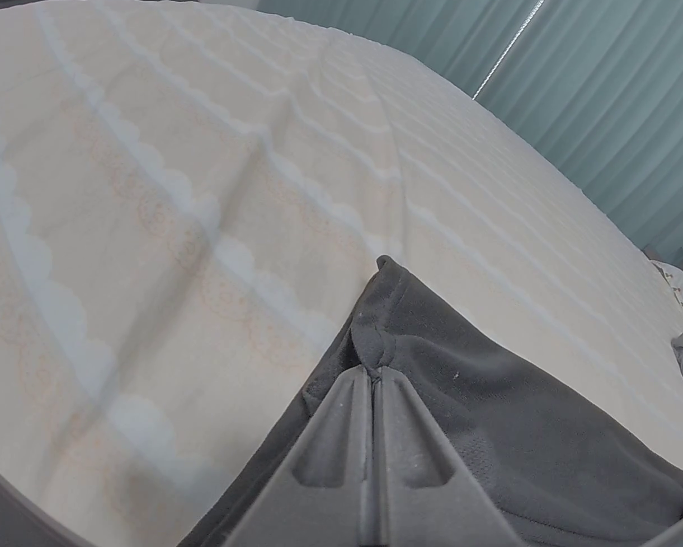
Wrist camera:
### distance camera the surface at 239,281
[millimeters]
133 mm

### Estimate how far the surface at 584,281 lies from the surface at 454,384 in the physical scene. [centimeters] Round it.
33 cm

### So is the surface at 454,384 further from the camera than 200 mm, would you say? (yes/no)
no

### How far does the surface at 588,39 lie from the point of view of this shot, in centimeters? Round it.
77 cm

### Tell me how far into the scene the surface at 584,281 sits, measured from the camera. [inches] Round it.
13 in

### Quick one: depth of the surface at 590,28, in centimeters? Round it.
73 cm

